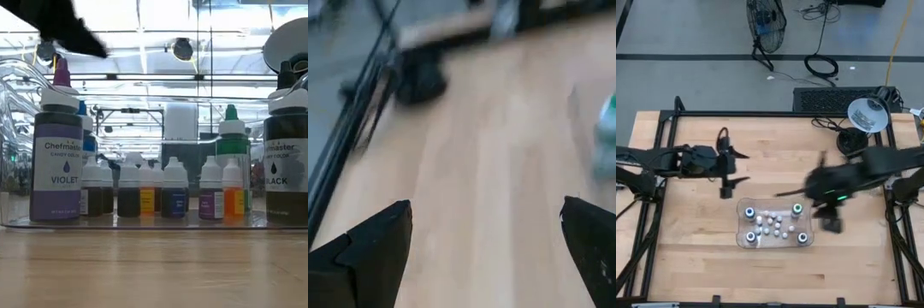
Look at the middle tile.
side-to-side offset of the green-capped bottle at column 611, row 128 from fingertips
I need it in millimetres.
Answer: About 139 mm to the right, I think.
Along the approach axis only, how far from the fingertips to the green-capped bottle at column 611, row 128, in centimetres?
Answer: Still 16.8 cm.
